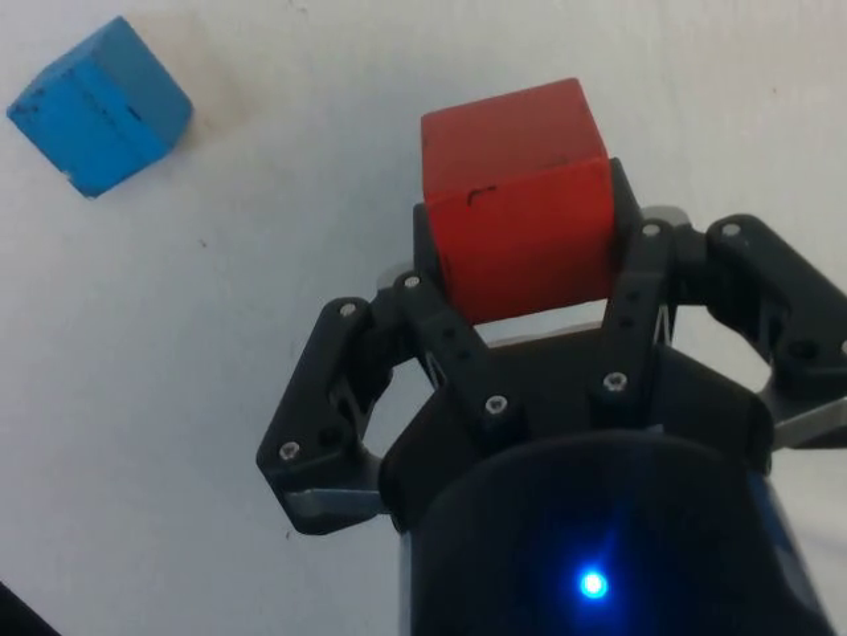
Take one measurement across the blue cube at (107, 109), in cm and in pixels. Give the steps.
Real span ≈ 6.7 cm
Endpoints: (47, 159), (162, 65)
Span in pixels = √((162 - 47)² + (159 - 65)²) = 149 px
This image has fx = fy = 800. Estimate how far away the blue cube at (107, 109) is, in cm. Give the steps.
Depth = focal length · real span / span in pixels = 800 · 6.7 / 149 = 36.0 cm
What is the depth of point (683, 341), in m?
0.505
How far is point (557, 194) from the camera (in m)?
0.188
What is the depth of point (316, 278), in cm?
45.6
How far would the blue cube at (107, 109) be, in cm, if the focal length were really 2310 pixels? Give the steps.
Depth = focal length · real span / span in pixels = 2310 · 6.7 / 149 = 103.9 cm
